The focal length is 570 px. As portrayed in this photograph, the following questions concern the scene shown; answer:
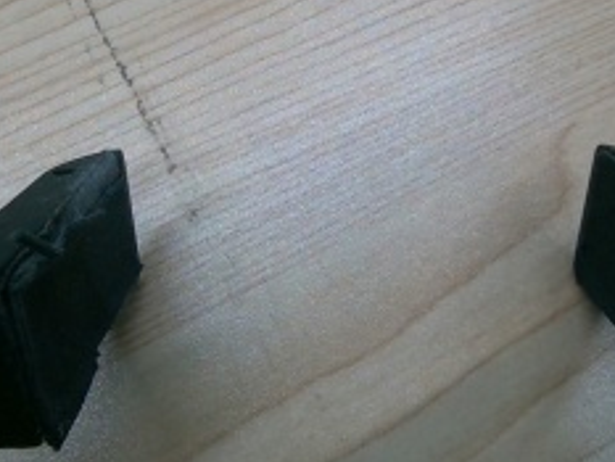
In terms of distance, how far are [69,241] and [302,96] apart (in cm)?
6.3

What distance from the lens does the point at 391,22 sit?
0.127 metres

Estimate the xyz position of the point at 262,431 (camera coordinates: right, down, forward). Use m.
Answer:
(-0.007, 0.033, 0.097)

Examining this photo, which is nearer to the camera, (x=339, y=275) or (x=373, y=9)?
(x=339, y=275)

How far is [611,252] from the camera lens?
0.082 m

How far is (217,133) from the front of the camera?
0.118 metres

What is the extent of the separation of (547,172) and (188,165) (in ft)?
0.236

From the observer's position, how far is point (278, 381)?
0.100m

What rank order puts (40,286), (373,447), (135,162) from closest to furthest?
(40,286), (373,447), (135,162)

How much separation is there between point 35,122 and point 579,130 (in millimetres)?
113

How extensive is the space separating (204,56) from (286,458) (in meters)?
0.083

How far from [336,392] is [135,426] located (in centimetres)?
3.4

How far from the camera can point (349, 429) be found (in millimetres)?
97

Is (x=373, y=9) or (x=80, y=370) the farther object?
(x=373, y=9)

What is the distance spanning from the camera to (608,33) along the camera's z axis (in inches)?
4.94

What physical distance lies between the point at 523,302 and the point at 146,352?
0.068m

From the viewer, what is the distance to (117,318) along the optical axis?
0.104 metres

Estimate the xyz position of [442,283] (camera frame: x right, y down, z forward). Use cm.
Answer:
(2.5, 1.0, 10.5)

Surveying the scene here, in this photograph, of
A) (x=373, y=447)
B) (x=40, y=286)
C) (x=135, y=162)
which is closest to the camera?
(x=40, y=286)

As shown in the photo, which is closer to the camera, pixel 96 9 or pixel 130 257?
pixel 130 257

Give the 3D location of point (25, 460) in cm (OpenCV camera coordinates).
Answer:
(-4.6, 3.7, 9.5)

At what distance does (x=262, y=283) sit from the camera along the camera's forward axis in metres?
0.106

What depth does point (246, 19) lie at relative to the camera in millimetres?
128
